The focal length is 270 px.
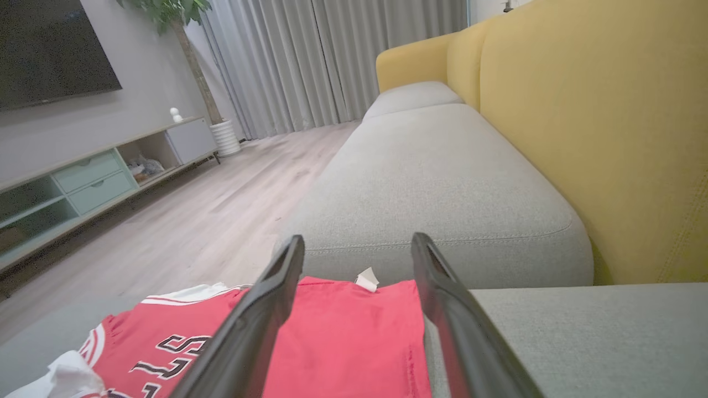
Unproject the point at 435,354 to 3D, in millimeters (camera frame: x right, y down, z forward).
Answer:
(66, 111, 224)

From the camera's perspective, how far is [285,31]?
2.999 metres

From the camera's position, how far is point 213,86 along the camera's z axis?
10.571 ft

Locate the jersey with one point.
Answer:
(343, 331)

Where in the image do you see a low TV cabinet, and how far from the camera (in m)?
[93, 177], 1.685 m

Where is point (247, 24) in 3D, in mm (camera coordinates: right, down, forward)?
(-1215, -2222, 3022)

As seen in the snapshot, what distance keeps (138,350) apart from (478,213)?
0.488 m

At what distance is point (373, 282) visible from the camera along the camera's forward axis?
1.109 ft

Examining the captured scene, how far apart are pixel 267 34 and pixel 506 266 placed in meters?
3.628

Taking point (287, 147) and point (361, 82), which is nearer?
point (287, 147)

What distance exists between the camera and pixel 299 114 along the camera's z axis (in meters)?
3.431

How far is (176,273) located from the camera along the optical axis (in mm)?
1139

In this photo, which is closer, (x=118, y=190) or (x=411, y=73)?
(x=118, y=190)

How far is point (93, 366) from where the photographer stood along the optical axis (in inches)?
11.36

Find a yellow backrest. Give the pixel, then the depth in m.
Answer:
[597,127], 0.415 m

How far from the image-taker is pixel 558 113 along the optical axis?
1.748ft

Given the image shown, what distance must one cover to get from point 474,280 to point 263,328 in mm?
405

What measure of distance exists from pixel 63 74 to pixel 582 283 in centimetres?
286.1

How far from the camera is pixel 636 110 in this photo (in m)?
0.335

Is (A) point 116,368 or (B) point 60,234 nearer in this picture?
(A) point 116,368
